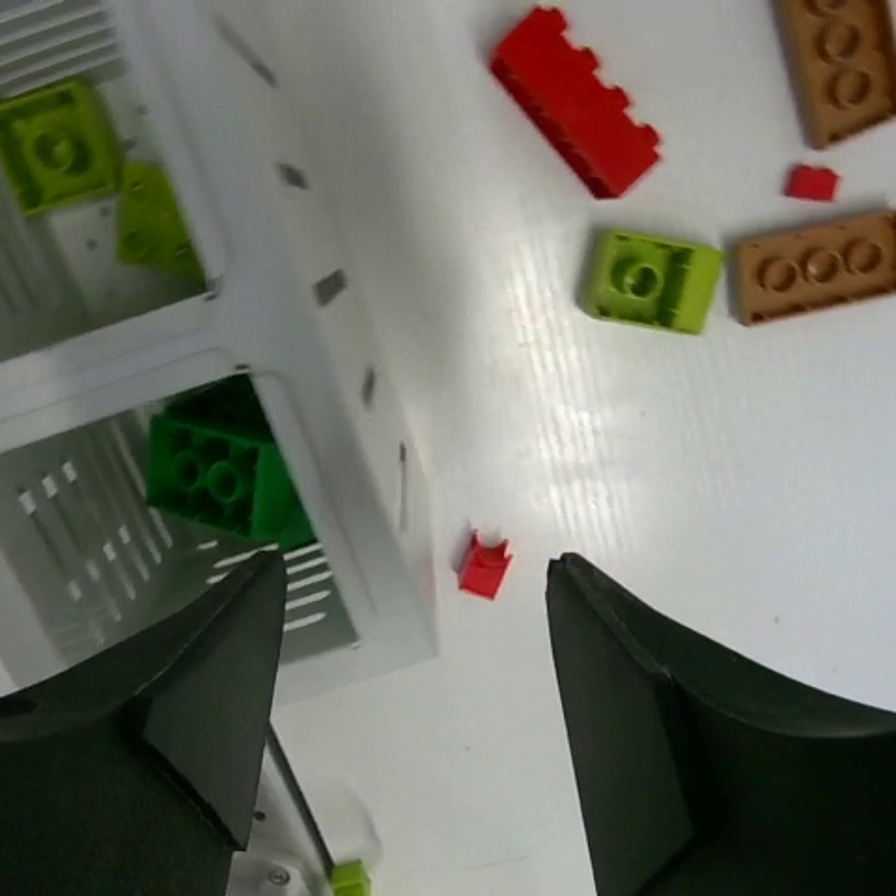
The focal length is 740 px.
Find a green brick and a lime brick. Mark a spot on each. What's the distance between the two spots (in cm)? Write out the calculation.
Green brick: at (51, 139), depth ≈ 23.1 cm
Lime brick: at (648, 280), depth ≈ 26.7 cm
Offset in the image plane ≈ 20.4 cm
Depth offset = 26.7 − 23.1 = 3.6 cm
Total distance = √(offset in the image plane² + depth offset²) = √(20.4² + 3.6²) = 20.7 cm
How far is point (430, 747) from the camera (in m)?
0.35
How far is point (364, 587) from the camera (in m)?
0.18
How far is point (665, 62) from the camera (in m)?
0.26
